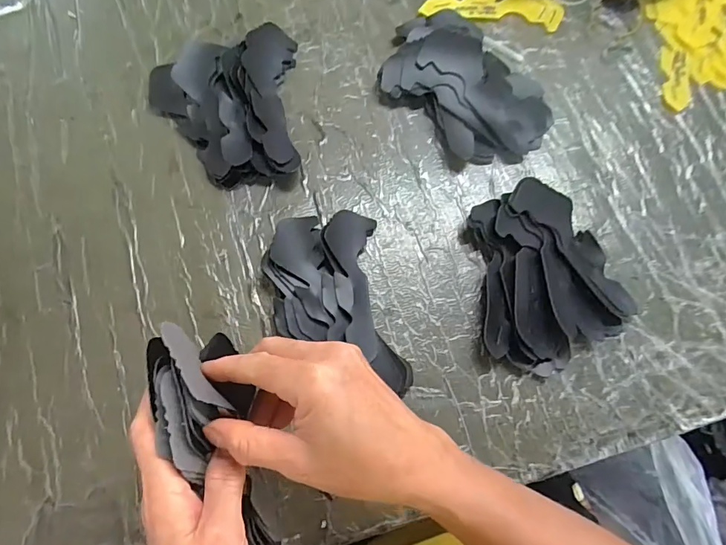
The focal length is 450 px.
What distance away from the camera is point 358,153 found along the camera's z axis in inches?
17.96

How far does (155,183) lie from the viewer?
429 millimetres

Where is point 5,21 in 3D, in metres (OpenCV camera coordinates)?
(-0.389, -0.271, 0.474)

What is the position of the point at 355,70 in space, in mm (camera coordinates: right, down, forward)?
(-10, -208, 486)

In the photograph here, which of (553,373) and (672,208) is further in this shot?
(672,208)

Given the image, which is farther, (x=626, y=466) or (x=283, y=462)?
(x=626, y=466)

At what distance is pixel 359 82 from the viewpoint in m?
0.481

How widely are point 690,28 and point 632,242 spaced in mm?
247

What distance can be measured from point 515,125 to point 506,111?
0.053 ft

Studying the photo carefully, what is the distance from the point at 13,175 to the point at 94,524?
1.112 ft

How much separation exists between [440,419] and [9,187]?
46.3cm

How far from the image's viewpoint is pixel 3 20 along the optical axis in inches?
18.67

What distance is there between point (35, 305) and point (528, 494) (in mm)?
426

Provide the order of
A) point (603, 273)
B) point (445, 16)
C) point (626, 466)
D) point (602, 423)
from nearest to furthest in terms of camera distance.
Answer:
point (602, 423), point (603, 273), point (445, 16), point (626, 466)

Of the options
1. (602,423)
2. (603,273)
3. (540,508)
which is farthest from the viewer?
(603,273)

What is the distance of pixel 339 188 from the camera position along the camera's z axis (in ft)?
1.450

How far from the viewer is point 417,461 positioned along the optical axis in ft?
0.740

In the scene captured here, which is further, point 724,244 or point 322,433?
point 724,244

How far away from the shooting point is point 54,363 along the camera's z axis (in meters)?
0.362

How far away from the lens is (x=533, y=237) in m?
0.419

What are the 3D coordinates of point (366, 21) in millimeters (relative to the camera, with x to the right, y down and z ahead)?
(1, -266, 508)

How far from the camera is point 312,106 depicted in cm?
46.9

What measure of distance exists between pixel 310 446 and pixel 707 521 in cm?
45.0
